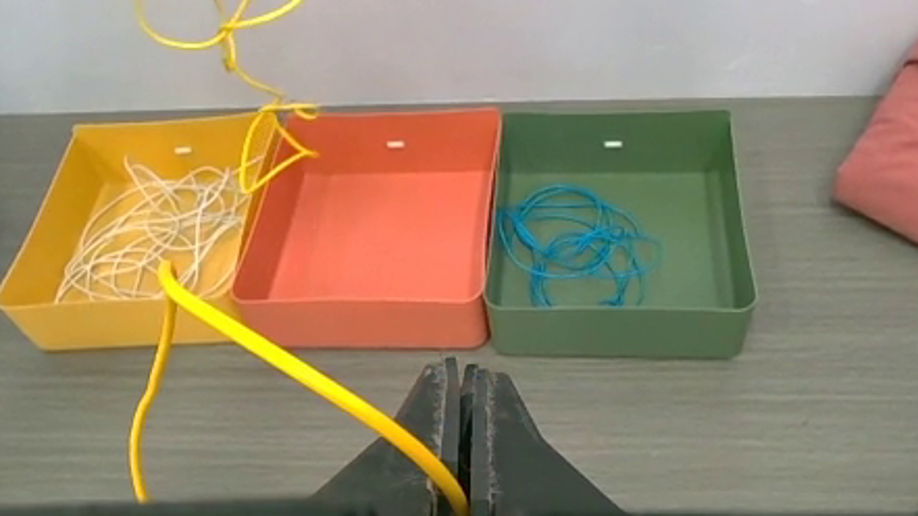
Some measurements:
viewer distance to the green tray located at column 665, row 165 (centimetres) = 68.7
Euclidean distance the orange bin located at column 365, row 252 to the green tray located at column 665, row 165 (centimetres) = 26.1
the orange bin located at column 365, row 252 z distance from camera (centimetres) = 66.7
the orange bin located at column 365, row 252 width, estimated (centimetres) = 19.0
